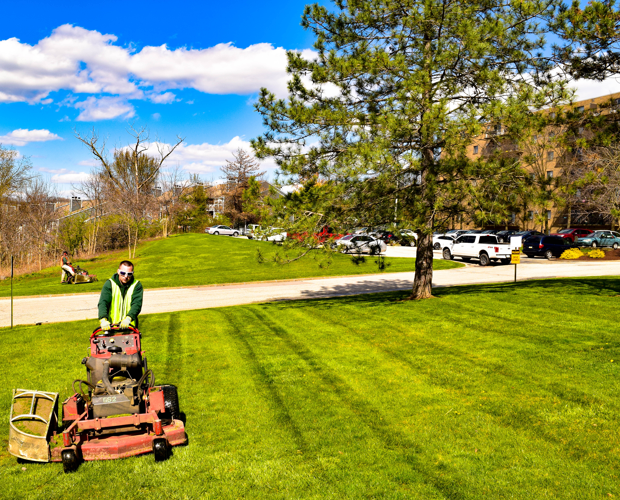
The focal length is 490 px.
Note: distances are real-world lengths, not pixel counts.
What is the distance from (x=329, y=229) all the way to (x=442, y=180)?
10.6 feet

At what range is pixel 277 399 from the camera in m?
7.18

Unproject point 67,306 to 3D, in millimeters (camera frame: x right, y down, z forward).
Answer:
(-8704, 2044, 17609)

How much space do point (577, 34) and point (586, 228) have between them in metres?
49.0

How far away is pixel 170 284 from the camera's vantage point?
24.0 metres

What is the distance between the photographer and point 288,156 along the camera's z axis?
14.3 meters

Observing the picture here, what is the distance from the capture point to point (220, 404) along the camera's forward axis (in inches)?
275

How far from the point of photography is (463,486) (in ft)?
15.1

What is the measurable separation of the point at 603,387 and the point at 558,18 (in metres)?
9.74

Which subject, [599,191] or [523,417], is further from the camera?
[599,191]

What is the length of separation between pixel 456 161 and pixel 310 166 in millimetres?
4131

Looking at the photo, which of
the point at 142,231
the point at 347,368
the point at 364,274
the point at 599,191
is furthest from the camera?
the point at 142,231

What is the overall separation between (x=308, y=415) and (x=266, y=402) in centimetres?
84

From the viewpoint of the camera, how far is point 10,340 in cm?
1121

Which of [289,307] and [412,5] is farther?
[289,307]

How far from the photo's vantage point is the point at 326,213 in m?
13.1

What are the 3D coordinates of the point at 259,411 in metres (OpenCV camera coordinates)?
(-0.70, 2.22, 6.73)

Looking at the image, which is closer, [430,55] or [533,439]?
[533,439]

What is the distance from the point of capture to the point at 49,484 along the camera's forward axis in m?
4.76

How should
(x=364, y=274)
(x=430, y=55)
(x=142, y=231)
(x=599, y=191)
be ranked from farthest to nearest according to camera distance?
1. (x=142, y=231)
2. (x=364, y=274)
3. (x=599, y=191)
4. (x=430, y=55)

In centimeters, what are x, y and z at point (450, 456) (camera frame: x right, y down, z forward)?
(149, 220, 521)

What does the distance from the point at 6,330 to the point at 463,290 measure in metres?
14.1

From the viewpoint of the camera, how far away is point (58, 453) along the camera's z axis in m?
5.04
